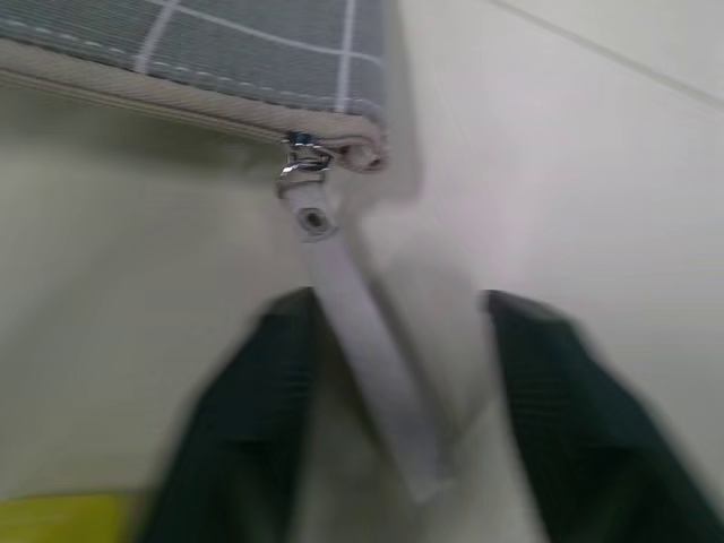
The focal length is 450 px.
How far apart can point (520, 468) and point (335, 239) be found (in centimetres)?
5.9

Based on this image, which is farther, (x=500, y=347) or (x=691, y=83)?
(x=691, y=83)

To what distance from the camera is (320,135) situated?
0.102 meters

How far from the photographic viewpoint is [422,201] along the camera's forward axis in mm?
125

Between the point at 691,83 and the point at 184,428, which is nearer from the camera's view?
the point at 184,428

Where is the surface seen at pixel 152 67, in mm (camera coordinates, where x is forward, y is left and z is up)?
(91, 42, 42)

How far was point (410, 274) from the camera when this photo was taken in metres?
0.111

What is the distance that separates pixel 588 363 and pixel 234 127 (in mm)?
85

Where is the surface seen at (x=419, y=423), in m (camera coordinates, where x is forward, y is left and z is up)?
(0.089, -0.013, -0.030)

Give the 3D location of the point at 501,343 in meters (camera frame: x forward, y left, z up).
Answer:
(0.089, -0.029, -0.015)

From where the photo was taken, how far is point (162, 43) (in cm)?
9.4

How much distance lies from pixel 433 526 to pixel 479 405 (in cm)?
2.6

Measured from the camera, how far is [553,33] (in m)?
0.176

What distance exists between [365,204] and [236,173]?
3.4 centimetres

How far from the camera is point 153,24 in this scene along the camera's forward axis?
9.6cm

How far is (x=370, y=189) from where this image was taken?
0.402 ft

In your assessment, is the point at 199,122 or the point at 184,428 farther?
the point at 199,122

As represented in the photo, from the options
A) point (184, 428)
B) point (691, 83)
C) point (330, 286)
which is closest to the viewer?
point (184, 428)

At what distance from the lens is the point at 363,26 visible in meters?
0.122

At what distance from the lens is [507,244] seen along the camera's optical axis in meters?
0.123

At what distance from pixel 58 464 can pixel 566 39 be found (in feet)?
0.694

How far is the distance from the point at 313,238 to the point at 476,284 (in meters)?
0.044

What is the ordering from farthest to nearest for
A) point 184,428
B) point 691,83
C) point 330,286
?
point 691,83 > point 330,286 > point 184,428
